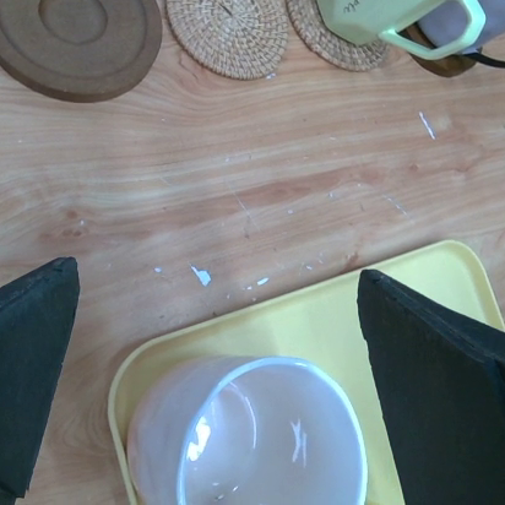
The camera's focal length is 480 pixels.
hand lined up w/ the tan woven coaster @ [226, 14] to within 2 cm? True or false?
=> False
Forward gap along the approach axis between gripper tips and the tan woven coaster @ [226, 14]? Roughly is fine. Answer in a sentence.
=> It's 25 cm.
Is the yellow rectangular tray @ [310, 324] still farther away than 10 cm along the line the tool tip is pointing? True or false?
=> False
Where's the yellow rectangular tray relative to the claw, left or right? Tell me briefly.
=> right
